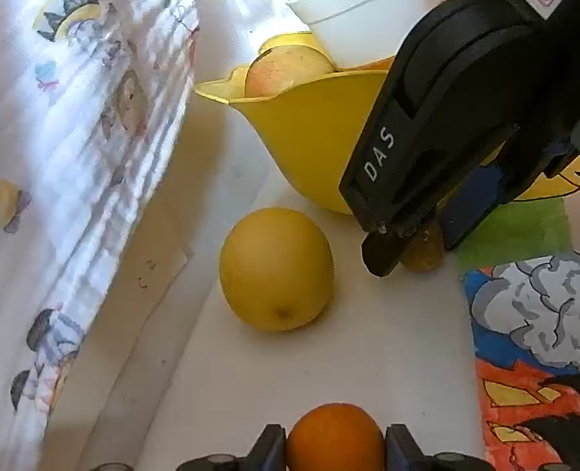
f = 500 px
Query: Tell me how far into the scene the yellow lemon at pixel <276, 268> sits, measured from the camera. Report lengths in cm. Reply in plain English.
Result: The yellow lemon at pixel <276, 268> has a depth from the camera of 20.8 centimeters.
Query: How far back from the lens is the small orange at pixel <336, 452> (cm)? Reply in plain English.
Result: The range from the camera to the small orange at pixel <336, 452> is 13.1 centimeters.
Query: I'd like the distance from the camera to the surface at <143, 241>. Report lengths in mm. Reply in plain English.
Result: The range from the camera to the surface at <143, 241> is 234 millimeters.
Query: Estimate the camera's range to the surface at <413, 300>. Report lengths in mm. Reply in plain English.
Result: The surface at <413, 300> lies at roughly 216 millimeters from the camera.
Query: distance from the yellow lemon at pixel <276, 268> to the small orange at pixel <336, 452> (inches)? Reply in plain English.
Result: The actual distance between the yellow lemon at pixel <276, 268> and the small orange at pixel <336, 452> is close to 3.6 inches.
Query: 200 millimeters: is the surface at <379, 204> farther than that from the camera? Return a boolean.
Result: False
